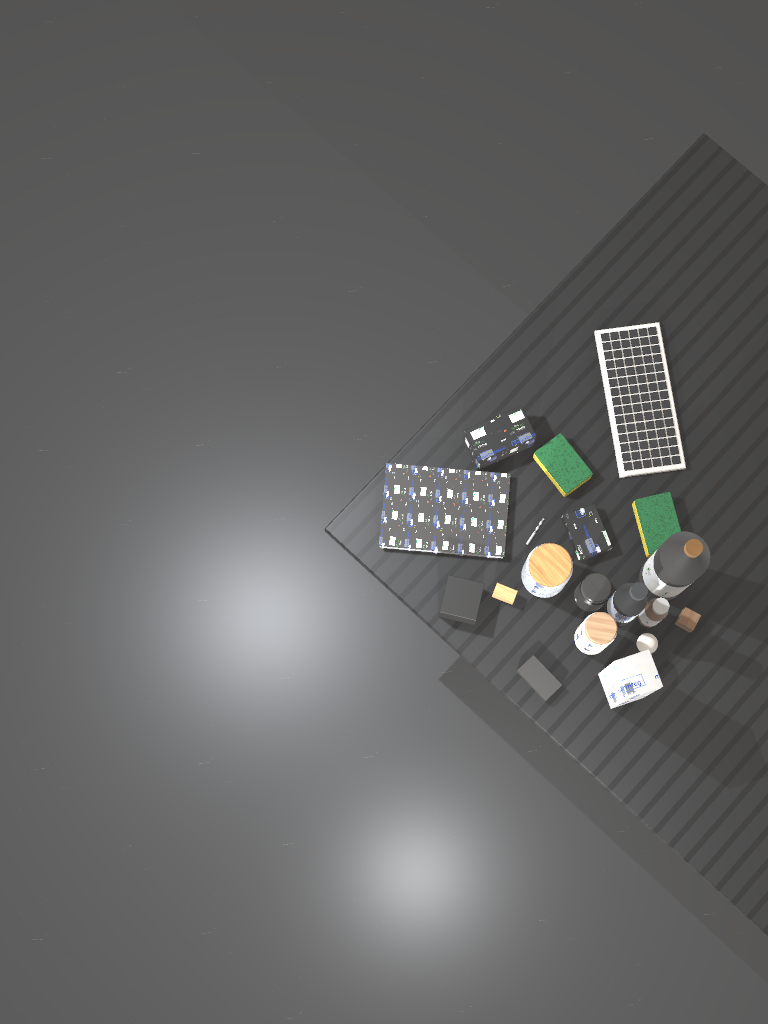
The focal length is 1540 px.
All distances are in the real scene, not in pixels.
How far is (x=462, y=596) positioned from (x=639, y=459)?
44.9cm

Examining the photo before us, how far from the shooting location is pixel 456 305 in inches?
158.60

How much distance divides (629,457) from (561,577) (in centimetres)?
31.5

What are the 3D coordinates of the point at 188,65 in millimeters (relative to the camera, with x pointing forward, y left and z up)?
(4172, 530, 1210)

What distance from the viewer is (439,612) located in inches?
113.91

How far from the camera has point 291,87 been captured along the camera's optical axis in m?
4.159

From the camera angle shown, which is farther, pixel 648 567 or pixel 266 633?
pixel 266 633

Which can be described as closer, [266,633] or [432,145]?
[266,633]

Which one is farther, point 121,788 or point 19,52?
point 19,52

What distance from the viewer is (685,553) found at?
2.671 m

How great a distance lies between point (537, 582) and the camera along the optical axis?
2846 millimetres

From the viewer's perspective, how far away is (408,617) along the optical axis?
3.853 metres

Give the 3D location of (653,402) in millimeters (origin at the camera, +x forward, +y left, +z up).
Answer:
(3019, -528, 215)

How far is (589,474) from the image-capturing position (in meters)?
2.970

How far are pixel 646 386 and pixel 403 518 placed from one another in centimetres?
54.8

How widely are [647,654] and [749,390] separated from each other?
643mm

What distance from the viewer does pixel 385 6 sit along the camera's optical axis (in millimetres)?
4212
